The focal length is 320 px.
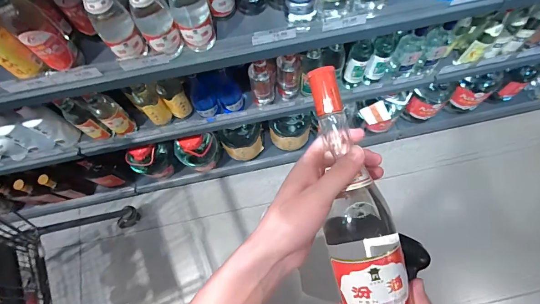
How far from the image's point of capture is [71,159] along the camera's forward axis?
3.397ft

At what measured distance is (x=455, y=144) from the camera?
4.801 feet

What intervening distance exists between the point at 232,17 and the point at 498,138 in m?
1.351

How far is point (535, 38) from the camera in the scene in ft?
3.243

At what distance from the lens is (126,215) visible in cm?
132.7

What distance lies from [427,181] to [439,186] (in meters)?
0.063

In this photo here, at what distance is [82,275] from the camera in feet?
4.469

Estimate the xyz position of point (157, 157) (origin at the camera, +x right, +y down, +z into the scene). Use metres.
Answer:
(-0.428, 0.020, 1.206)

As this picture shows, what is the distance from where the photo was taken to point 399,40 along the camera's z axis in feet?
2.966

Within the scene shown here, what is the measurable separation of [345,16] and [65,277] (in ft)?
4.875

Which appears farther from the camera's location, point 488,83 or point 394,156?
point 394,156

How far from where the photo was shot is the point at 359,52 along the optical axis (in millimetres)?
896

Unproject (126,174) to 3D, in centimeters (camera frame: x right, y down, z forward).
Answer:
(-58.4, 9.0, 128.6)

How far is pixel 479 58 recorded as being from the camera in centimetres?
99.8

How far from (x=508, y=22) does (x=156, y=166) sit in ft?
4.123

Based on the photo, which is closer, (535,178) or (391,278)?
(391,278)

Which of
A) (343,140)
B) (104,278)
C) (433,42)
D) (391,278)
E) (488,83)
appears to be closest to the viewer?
(391,278)

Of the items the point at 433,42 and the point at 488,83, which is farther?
the point at 488,83

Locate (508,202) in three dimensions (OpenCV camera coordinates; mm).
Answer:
(1092, 233, 1450)

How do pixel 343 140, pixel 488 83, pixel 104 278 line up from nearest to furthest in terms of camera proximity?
1. pixel 343 140
2. pixel 488 83
3. pixel 104 278

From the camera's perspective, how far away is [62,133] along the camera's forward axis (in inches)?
37.27

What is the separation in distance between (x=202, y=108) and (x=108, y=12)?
0.417 m

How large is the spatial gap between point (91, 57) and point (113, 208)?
863mm
